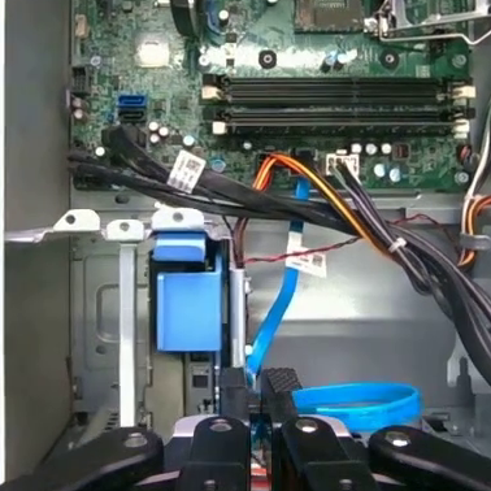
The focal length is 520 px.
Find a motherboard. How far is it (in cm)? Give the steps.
Pixel: (234, 39)
Edges: (73, 34), (461, 34)
Size in the image = 461 - 73 = 388 px
Physical size ≈ 23.0 cm
Depth = focal length × physical size / size in the image = 520 × 23.0 / 388 = 30.8 cm
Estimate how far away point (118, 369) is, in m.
0.324
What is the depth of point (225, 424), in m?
0.119
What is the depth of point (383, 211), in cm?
32.6
